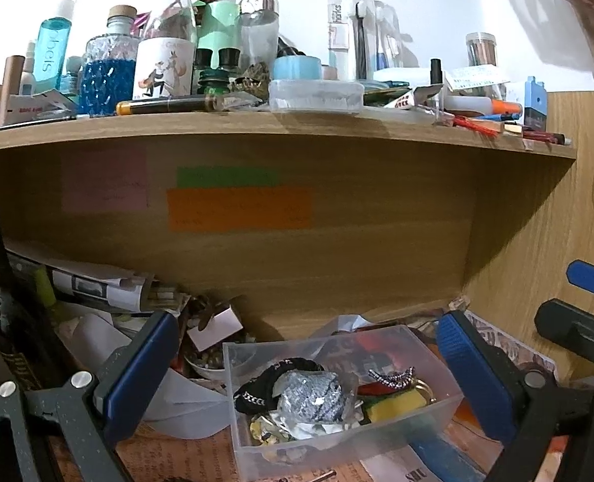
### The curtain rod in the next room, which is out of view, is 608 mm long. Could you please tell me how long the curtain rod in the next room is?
The curtain rod in the next room is 608 mm long.

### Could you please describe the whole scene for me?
A curved wooden shelf crowded with bottles, pens and small containers runs across the top, with coloured paper notes stuck to the wooden panel beneath it. Below, a clear plastic box of assorted small items sits on a surface covered with printed paper, with more papers piled to the left. Dark gripper fingers with blue pads reach in from both sides.

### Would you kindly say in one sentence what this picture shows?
It shows a robotic gripper in front of a cluttered wooden shelving unit, with a translucent bin of small odds and ends between its fingers.

### Between the crowded wooden shelf seen at (x=257, y=125) and the spot at pixel (x=354, y=462), how far is it?
~13.4 inches

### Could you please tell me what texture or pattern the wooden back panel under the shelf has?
A light brown wood grain

